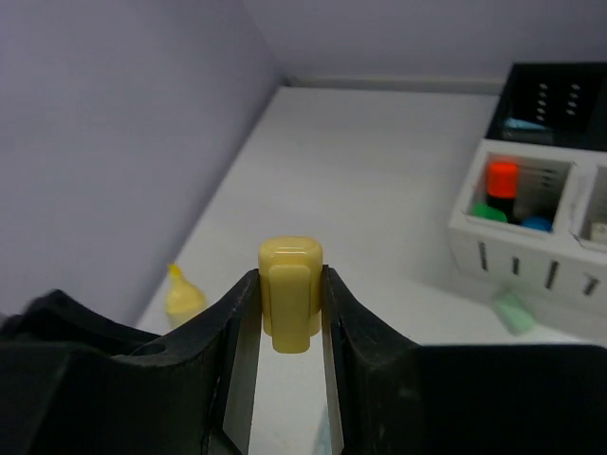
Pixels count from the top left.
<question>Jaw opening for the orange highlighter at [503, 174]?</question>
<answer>about 0.029 m</answer>
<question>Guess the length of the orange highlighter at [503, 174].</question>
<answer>about 0.053 m</answer>
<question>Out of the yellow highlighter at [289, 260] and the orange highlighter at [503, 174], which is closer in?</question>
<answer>the yellow highlighter</answer>
